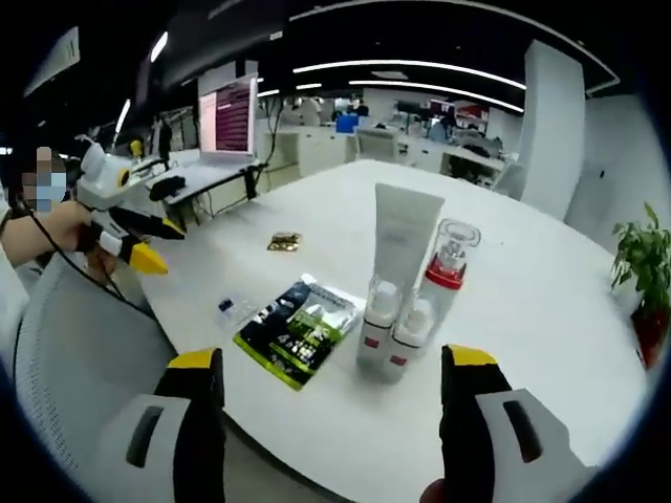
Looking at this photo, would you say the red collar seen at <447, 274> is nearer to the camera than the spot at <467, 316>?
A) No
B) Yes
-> B) Yes
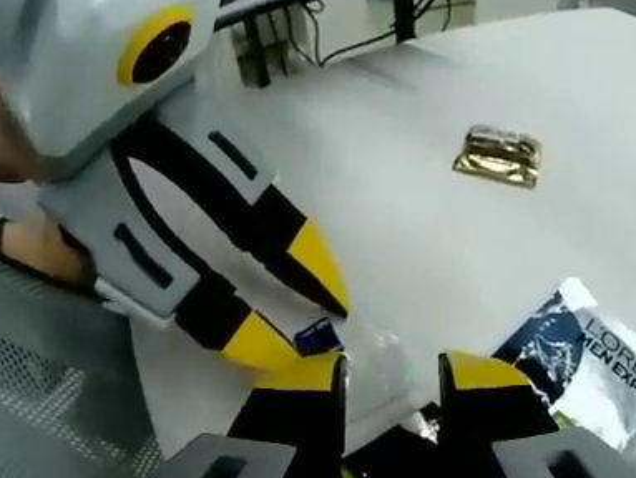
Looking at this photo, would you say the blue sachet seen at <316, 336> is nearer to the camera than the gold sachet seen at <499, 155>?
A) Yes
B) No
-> A) Yes
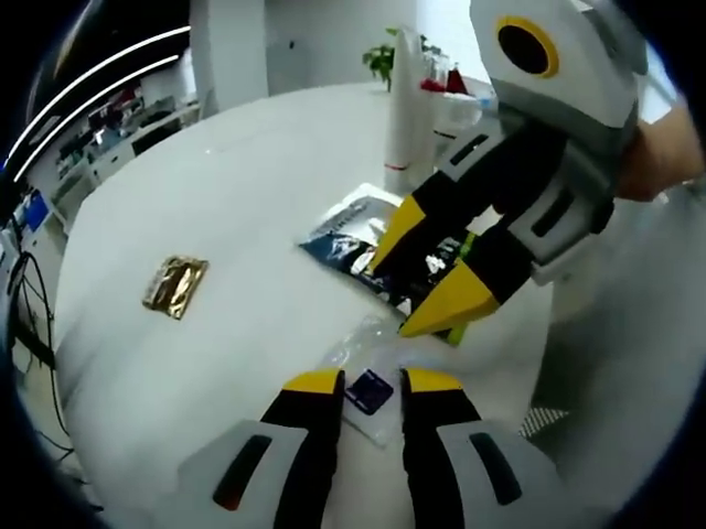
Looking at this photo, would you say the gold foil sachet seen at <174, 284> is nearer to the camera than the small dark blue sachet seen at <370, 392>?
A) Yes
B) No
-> B) No
